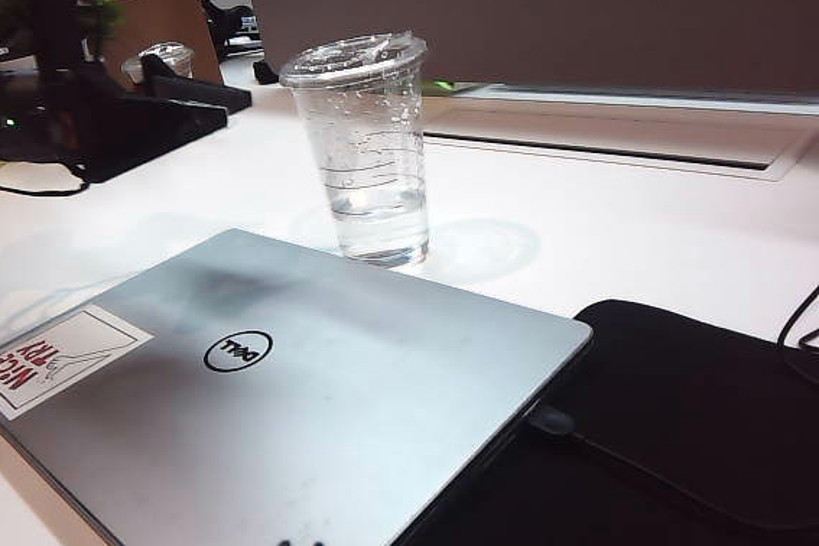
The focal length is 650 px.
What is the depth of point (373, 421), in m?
0.305
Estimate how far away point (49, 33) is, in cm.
36.2
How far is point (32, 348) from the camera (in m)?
0.423
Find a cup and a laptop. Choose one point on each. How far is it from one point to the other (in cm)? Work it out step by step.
Cup: pixel (354, 85), depth: about 38.1 cm
Laptop: pixel (262, 392), depth: about 33.9 cm
Gap across the image: about 17.9 cm
Depth gap = 38.1 - 33.9 = 4.2 cm
Distance = sqrt(gap across the image^2 + depth gap^2) = sqrt(17.9^2 + 4.2^2) = 18.4 cm
